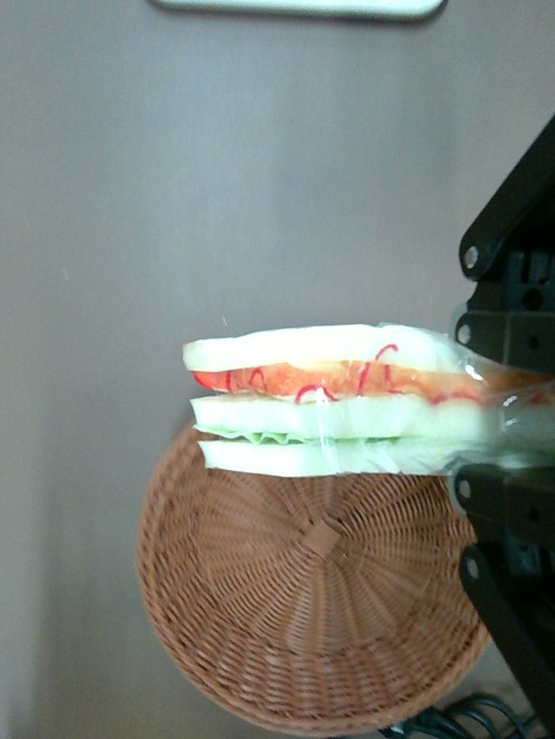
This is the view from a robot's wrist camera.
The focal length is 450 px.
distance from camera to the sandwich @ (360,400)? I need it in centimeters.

12.9

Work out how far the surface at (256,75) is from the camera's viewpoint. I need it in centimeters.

37.9

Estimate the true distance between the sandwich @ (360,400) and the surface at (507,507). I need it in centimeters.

4.8

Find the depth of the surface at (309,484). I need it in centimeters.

37.9

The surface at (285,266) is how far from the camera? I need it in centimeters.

38.7

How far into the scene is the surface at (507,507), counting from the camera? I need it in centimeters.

9.3

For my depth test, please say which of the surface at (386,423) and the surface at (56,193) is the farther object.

surface at (56,193)

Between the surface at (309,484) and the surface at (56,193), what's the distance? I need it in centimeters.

32.7

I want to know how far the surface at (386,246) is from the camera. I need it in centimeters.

39.0

